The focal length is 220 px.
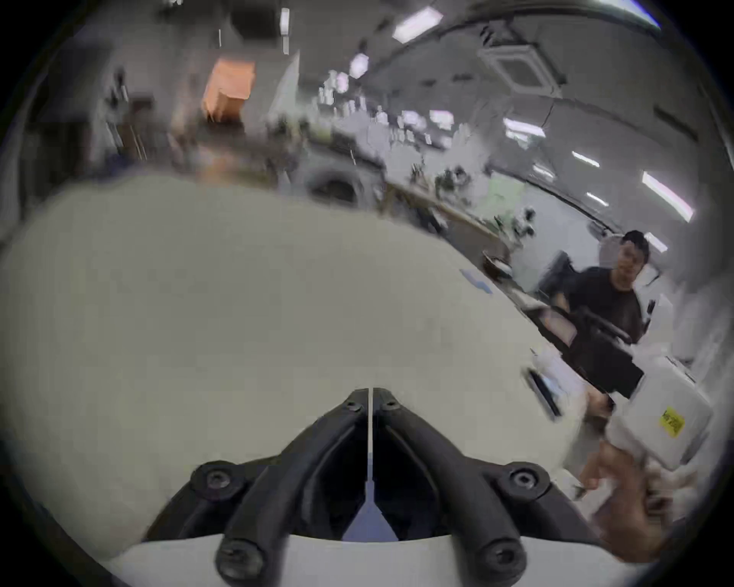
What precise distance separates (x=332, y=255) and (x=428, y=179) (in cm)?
724.3

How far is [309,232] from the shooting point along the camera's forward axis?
0.598m

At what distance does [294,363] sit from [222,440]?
13.2 cm

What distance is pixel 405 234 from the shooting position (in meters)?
1.024

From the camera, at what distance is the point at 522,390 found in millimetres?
390

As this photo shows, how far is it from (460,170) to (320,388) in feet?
16.023

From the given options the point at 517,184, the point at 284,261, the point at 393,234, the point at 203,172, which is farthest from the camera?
the point at 517,184

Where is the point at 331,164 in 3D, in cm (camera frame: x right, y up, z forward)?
(-23.5, 84.7, 124.3)

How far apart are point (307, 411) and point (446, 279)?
669mm

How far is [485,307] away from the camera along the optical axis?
0.698 metres

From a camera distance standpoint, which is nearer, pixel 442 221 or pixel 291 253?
pixel 291 253

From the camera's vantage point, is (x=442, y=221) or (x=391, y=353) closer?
(x=391, y=353)

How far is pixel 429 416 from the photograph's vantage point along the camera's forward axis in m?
0.268

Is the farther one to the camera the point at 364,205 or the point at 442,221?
the point at 442,221

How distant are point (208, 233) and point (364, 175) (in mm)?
1237

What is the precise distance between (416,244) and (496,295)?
441 millimetres

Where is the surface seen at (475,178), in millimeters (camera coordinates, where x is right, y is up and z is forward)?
(3511, 3764, 5883)

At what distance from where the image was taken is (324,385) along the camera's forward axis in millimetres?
251

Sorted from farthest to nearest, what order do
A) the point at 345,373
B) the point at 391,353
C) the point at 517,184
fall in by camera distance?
1. the point at 517,184
2. the point at 391,353
3. the point at 345,373

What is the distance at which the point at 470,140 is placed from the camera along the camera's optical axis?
5070 millimetres

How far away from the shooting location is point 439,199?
13.867ft

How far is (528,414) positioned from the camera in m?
0.332

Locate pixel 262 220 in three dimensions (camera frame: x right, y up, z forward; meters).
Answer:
(-0.294, 0.207, 0.544)
